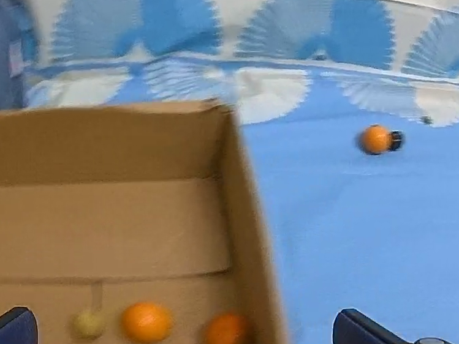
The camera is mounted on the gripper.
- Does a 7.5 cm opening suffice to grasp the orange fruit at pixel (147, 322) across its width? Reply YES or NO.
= YES
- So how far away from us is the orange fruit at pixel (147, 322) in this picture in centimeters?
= 36.8
